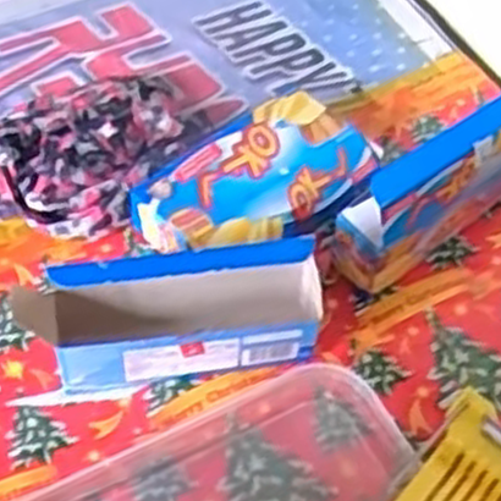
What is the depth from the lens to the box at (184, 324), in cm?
63.8
